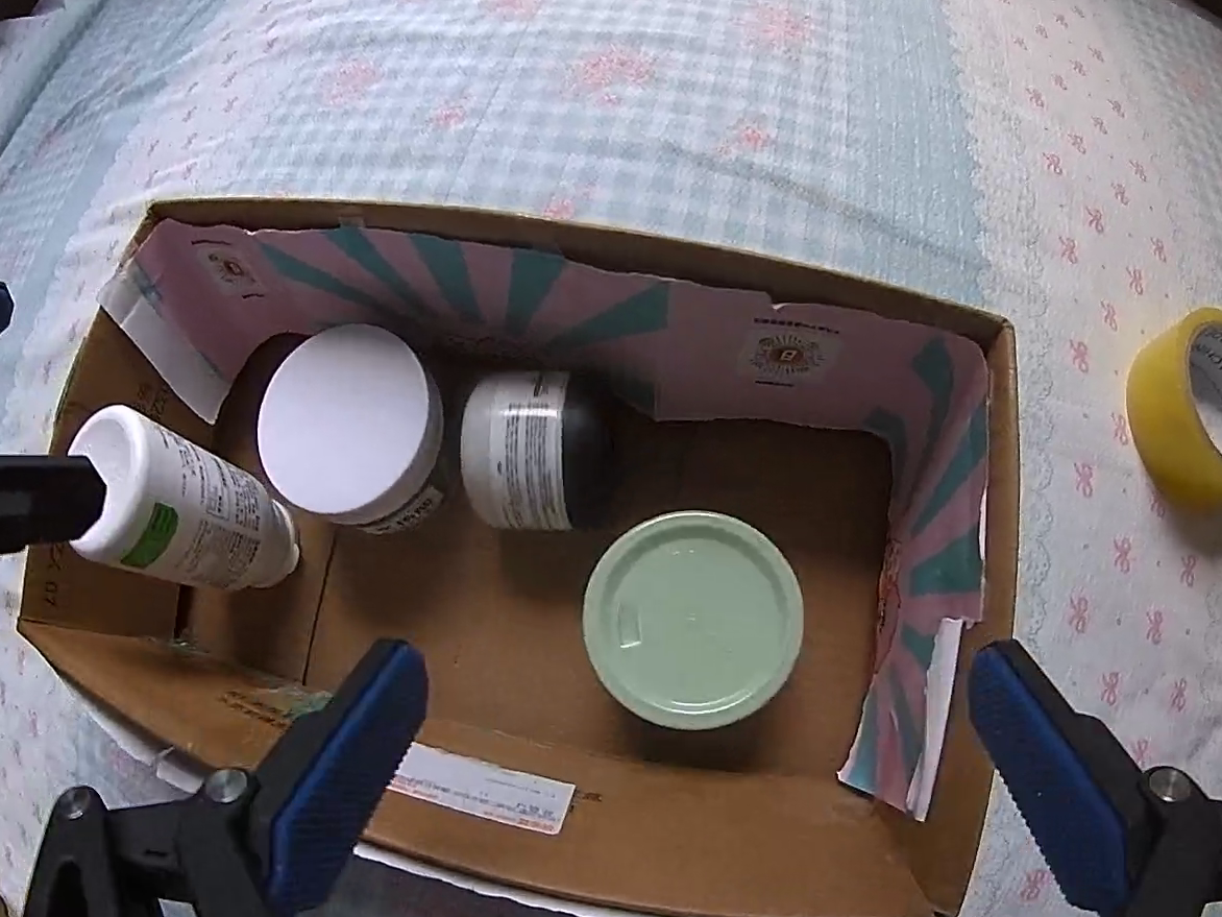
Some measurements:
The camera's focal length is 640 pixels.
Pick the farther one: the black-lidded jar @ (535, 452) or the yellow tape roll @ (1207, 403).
The yellow tape roll is more distant.
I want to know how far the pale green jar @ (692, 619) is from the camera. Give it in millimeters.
Maybe 199 millimeters.
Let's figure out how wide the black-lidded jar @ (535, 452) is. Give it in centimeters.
About 5.0 centimeters across.
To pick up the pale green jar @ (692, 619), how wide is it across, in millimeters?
Something like 71 millimeters.
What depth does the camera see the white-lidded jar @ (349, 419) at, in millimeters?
About 196 millimeters from the camera.
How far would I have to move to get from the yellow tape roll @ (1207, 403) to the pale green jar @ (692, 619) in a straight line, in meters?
About 0.304 meters apart.
